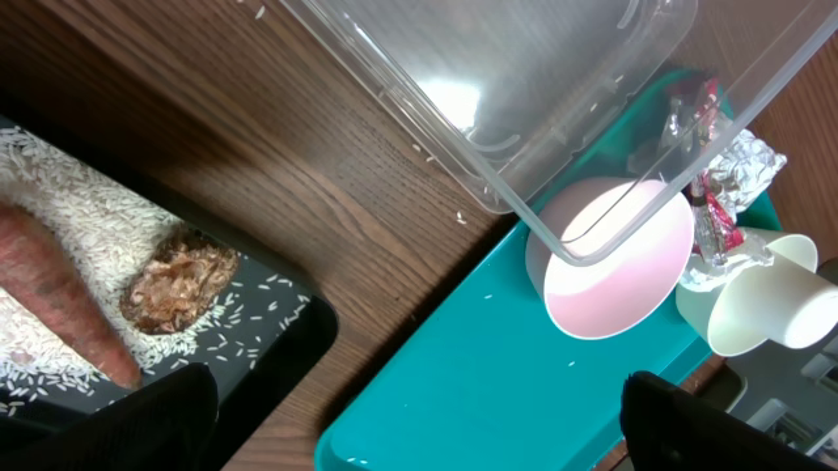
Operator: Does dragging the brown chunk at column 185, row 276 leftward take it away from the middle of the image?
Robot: yes
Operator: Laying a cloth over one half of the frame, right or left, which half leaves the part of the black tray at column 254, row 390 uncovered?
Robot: right
